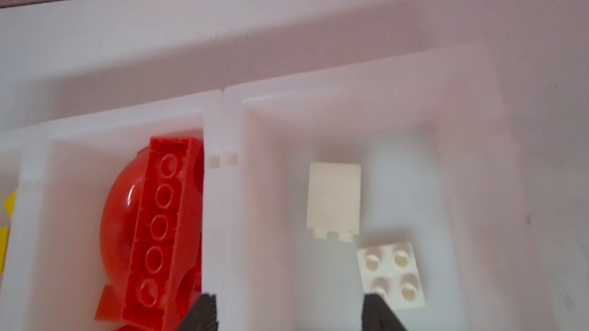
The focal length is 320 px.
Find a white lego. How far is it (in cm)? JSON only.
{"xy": [389, 272], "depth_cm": 18.3}
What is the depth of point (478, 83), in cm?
13.1
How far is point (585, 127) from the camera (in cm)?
18.4
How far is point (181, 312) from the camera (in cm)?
17.2
